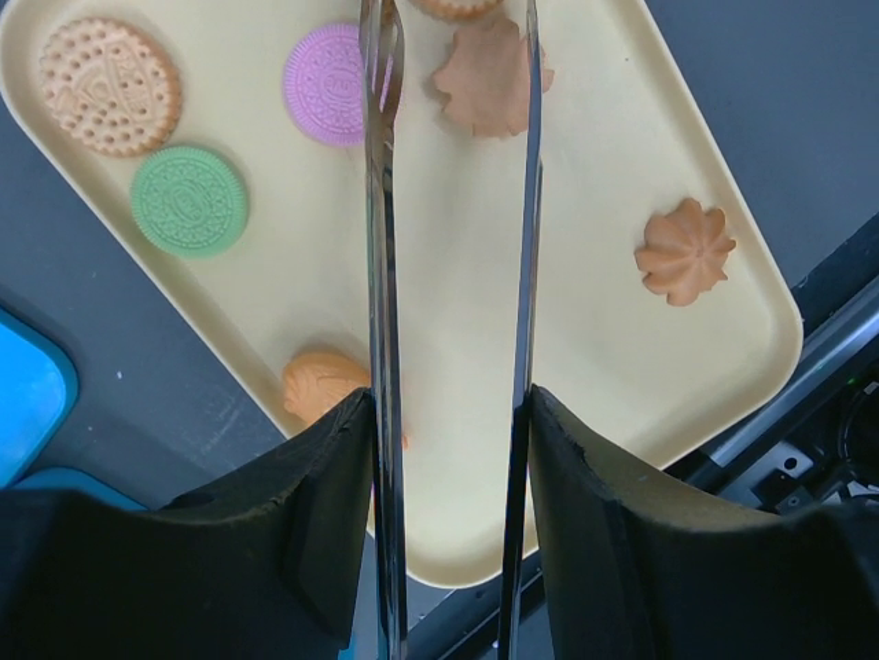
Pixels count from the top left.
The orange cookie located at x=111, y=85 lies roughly 175 millimeters from the fingertips.
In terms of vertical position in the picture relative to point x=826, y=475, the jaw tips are further up.
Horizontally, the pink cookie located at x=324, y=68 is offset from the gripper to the left.
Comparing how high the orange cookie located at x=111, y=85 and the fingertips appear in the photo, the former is higher.
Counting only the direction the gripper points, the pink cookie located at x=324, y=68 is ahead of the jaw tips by 129 millimeters.
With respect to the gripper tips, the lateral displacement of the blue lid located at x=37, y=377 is 176 millimeters to the left.
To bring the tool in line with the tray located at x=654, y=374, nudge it right.
